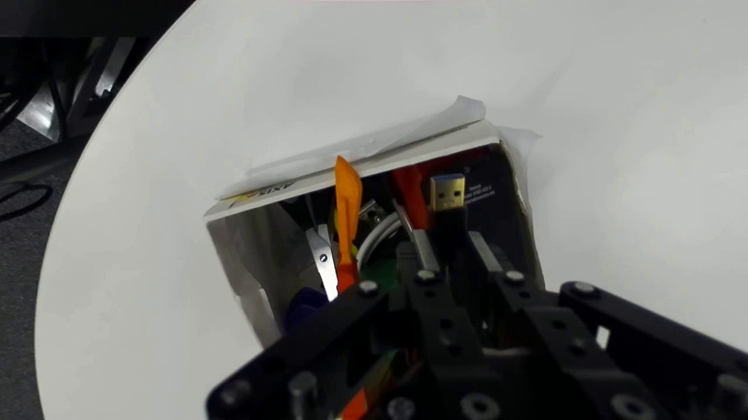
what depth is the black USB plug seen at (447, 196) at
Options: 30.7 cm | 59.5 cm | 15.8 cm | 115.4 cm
15.8 cm
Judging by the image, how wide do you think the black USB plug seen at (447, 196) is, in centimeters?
1.4 cm
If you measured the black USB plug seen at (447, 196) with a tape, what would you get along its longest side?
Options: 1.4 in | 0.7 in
1.4 in
